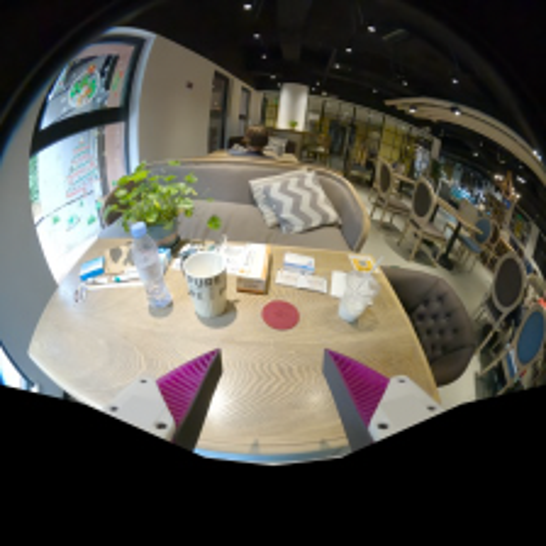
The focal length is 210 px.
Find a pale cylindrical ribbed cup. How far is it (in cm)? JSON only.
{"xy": [205, 283], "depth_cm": 40.2}
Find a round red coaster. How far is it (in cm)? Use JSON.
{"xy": [281, 315], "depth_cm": 50.9}
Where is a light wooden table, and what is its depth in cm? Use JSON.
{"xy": [281, 366], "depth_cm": 40.0}
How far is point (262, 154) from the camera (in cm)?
161.6
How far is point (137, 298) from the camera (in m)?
0.48
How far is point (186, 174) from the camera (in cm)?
143.8
